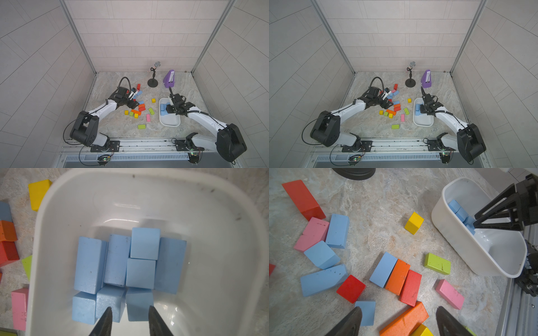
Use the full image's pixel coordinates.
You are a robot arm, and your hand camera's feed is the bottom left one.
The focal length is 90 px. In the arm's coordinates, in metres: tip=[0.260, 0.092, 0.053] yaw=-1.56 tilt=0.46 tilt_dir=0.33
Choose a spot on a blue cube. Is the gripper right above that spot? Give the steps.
Blue cube: at (139, 303)
Where the gripper would land: (132, 304)
Offset right in the picture ≈ 0.008 m
Offset up in the picture ≈ 0.002 m
Picture right, in the arm's axes = (cos(yaw), sin(yaw)) = (cos(-1.56), sin(-1.56)) = (0.011, -1.000)
Picture up, in the arm's axes = (-sin(yaw), cos(yaw)) = (1.000, 0.011)
Move = offset right × picture right + offset up × picture up = 0.008 × (0.011, -1.000) + 0.002 × (1.000, 0.011) = (0.002, -0.008) m
Target = tip + move = (0.260, 0.092) + (0.002, -0.008) = (0.262, 0.084) m
Length of the move = √(0.002² + (-0.008)²) = 0.008 m
Lined up (within 0.02 m)? 0.008 < 0.02, so yes
